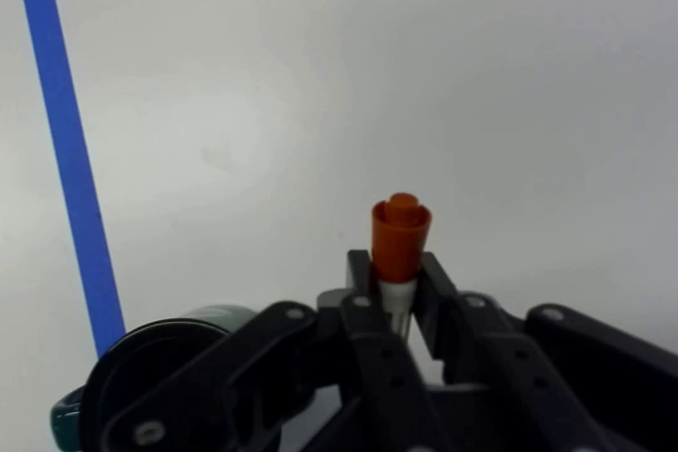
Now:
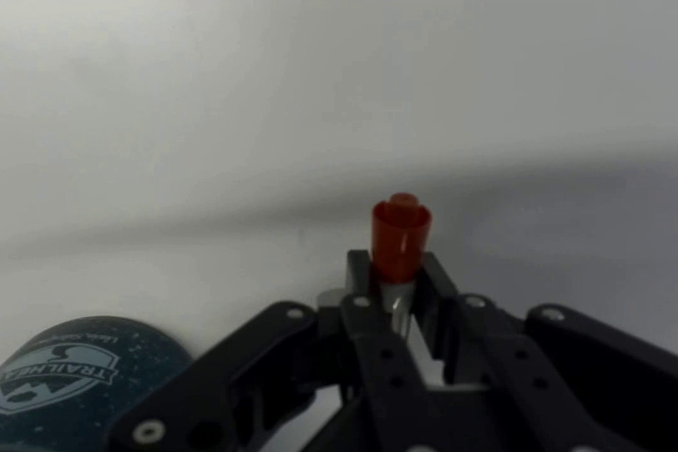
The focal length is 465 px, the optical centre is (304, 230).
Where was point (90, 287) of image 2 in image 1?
[218, 288]
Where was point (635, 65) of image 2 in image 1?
[537, 99]
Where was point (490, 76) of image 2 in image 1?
[446, 121]
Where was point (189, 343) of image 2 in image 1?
hidden
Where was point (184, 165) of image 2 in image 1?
[270, 202]
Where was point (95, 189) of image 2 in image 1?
[220, 223]
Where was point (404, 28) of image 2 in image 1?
[388, 104]
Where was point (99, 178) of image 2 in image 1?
[222, 216]
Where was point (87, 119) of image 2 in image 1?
[215, 183]
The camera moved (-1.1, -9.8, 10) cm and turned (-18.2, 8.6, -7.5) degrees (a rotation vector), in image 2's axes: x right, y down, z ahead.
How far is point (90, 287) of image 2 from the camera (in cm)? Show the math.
In image 1: (218, 288)
Lens distortion: small
Corrected for the turn = (218, 288) rotated by (18.2, -8.6, 7.5) degrees = (144, 121)
Shift in y = 121 − 287 = -166 px
Pixels from centre = 121 − 230 = -109 px
Depth = (focal length × move down − pixels from centre × move ahead) / shift = (465 × (-9.8) − (-109) × 10) / (-166) = (-4557 − (-1090)) / (-166) = -3467 / (-166) = 20.9 cm
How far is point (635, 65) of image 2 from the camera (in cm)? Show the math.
In image 1: (537, 99)
Lens distortion: small
Corrected for the turn = (537, 99) rotated by (18.2, -8.6, 7.5) degrees = (506, -34)
Shift in x = 506 − 635 = -129 px
Pixels from centre = 506 − 304 = 202 px
Depth = (focal length × move right − pixels from centre × move ahead) / shift = (465 × (-1.1) − 202 × 10) / (-129) = (-511.5 − 2020) / (-129) = -2531.5 / (-129) = 19.6 cm
